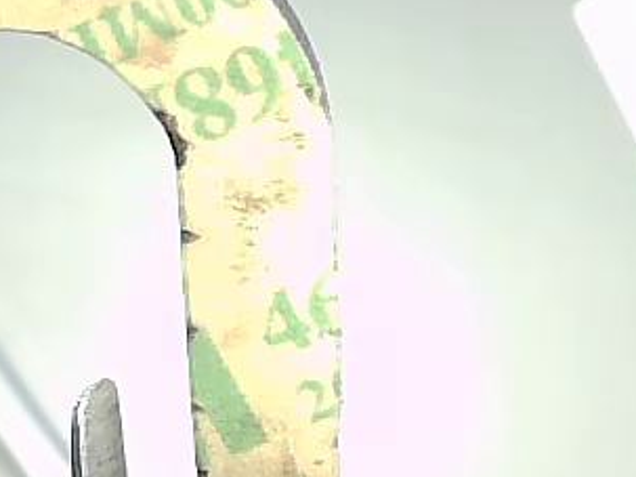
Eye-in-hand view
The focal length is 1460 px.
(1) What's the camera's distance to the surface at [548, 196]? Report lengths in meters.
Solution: about 0.310 meters
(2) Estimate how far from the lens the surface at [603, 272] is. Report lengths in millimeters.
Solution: about 318 millimeters
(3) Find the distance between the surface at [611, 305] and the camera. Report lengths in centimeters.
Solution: about 31.9 centimeters
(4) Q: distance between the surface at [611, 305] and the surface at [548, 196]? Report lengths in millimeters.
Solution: about 30 millimeters
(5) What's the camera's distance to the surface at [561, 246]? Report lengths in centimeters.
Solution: about 31.2 centimeters
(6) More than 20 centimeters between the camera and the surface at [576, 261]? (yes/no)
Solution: yes
